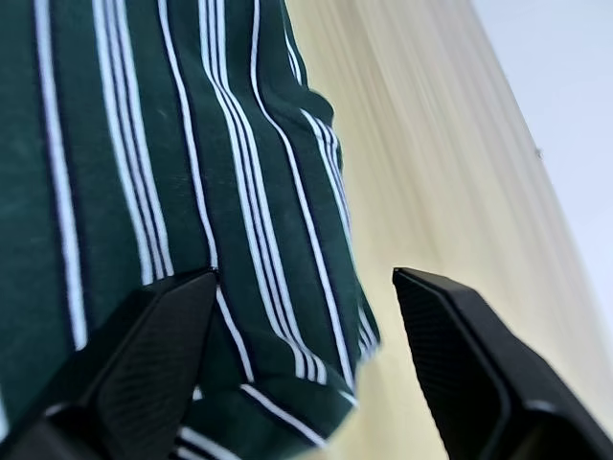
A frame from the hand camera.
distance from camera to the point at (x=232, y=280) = 100 mm
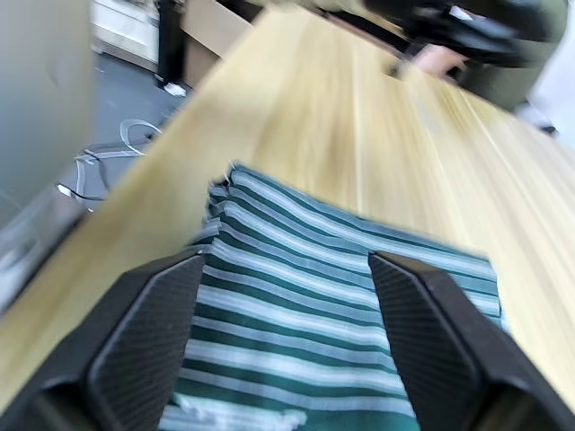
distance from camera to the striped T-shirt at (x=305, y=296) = 207 mm
